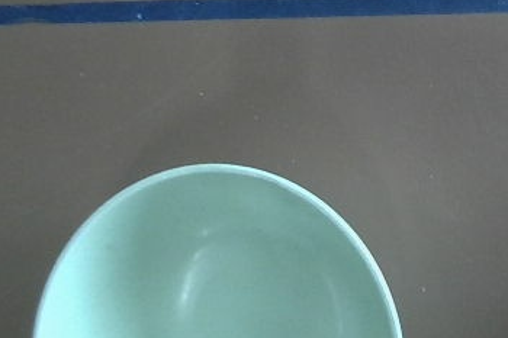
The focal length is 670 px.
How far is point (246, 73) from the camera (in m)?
0.298
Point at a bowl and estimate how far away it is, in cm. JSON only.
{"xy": [216, 303], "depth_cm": 28.4}
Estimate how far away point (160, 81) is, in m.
0.305
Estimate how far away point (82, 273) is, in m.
0.252
